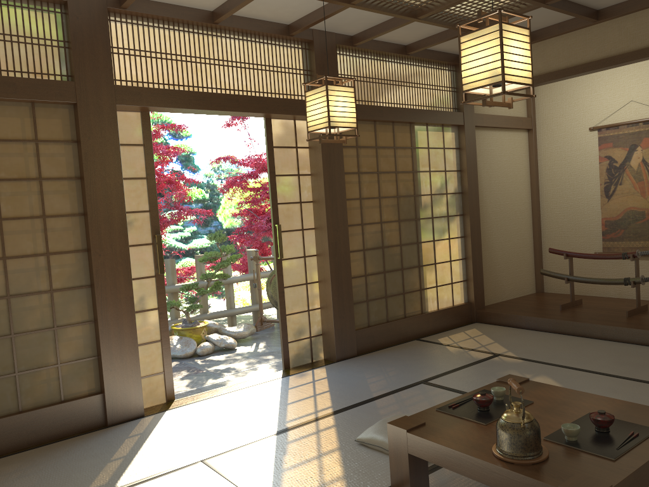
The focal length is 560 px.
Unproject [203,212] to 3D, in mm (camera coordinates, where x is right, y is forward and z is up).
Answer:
(-1657, 7714, 431)

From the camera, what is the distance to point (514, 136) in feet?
22.9

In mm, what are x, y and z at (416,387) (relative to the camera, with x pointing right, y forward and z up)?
(698, 4257, -1087)

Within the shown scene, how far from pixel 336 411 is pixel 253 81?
2.74m

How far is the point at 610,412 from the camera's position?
2643 millimetres

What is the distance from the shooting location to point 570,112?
6.76m

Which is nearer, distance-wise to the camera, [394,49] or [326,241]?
[326,241]

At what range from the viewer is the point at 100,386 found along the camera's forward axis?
396 centimetres

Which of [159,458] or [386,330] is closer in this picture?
[159,458]

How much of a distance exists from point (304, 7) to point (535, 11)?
6.83 ft

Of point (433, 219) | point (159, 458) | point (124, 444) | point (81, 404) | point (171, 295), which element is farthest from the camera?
point (171, 295)

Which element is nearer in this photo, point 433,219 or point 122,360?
point 122,360

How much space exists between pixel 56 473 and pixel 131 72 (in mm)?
2700

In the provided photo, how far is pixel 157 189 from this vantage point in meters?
7.75

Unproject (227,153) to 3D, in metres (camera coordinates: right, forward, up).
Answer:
(-1.95, 11.26, 1.80)

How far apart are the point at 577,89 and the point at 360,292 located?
3.72 meters

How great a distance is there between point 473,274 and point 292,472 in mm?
3941

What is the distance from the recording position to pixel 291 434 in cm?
352

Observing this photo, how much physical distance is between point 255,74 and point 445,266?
2956mm

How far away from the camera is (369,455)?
314 centimetres

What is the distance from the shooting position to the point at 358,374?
15.4ft

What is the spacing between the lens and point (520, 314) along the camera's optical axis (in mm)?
5976

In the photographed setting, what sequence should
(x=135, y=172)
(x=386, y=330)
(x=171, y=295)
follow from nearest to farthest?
(x=135, y=172)
(x=386, y=330)
(x=171, y=295)
